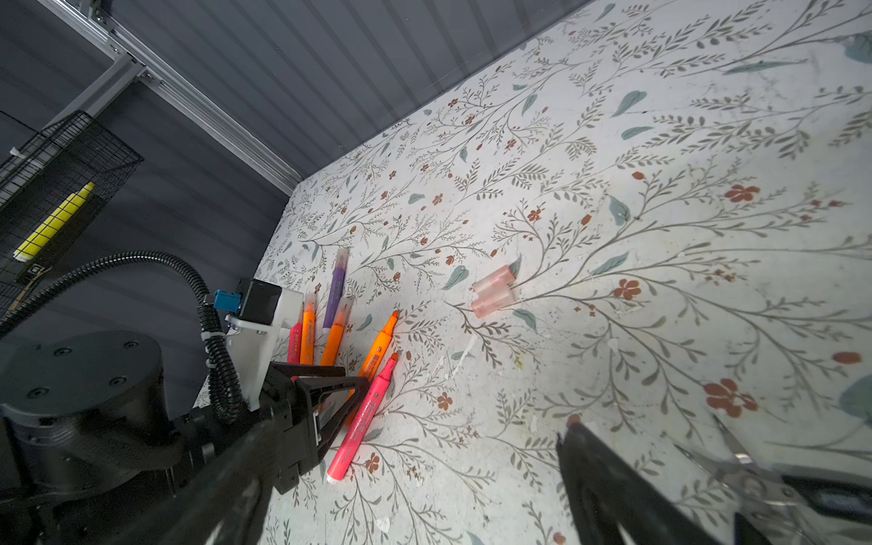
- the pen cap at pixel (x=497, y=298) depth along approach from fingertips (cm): 16.4
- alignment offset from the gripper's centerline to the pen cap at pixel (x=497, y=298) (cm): right by 6.3 and down by 5.2
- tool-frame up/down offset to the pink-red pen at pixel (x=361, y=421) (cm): down by 16.3
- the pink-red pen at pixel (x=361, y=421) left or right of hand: left
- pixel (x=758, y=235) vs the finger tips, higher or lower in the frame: higher
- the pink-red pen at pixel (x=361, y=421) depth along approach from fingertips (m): 0.136
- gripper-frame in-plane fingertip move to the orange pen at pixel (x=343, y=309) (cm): left by 10.6 and down by 13.5
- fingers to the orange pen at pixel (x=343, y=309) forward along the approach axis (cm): 27.1
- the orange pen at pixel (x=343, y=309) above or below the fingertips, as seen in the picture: above
